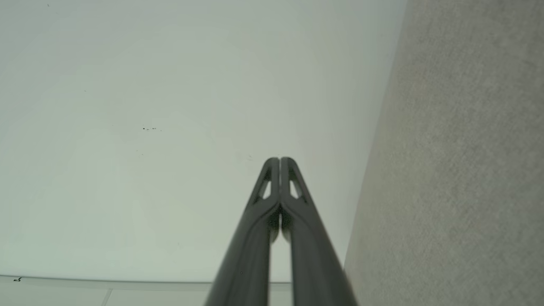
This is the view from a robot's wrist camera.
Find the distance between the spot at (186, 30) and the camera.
The camera is 514mm from the spot at (186, 30).

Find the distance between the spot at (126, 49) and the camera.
The camera is 536mm from the spot at (126, 49).

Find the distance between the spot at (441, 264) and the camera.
The camera is 204mm from the spot at (441, 264).

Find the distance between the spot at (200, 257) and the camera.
The camera is 898mm from the spot at (200, 257).

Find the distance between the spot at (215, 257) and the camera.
The camera is 896mm from the spot at (215, 257).

